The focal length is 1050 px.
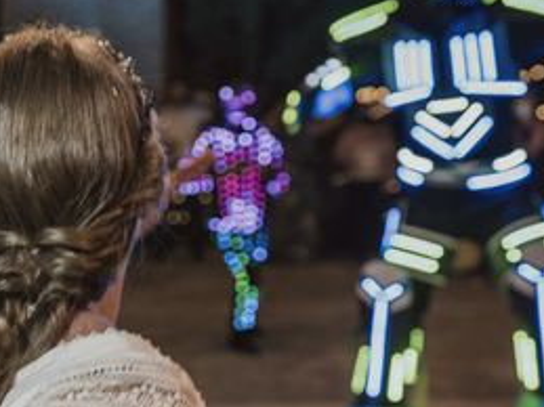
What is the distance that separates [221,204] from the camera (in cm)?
835

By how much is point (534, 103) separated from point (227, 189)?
4007mm

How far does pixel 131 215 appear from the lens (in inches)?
47.3

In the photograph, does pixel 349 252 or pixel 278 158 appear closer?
pixel 278 158

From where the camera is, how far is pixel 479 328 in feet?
27.9

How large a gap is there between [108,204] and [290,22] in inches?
640

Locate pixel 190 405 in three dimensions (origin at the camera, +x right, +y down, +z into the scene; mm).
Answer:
(-87, 216, 1102)

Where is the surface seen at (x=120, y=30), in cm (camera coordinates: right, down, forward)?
(-281, -320, 1949)

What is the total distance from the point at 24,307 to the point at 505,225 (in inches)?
127

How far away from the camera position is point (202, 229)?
1253 cm

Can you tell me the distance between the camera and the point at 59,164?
113cm

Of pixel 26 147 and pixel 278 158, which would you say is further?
pixel 278 158

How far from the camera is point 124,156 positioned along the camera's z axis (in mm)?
1169

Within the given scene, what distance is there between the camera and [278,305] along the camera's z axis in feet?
31.5

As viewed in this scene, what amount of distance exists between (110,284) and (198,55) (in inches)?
708

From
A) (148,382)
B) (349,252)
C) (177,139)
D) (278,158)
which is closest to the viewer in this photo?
(148,382)

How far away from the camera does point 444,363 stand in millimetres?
7300

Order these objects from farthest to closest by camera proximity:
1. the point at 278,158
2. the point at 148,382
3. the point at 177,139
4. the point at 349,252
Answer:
the point at 349,252 → the point at 177,139 → the point at 278,158 → the point at 148,382

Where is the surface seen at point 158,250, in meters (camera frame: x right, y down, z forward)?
(-0.20, 0.08, 1.85)

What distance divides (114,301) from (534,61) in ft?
10.8

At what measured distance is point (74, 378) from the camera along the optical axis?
1.02 metres

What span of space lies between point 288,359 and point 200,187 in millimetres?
1849
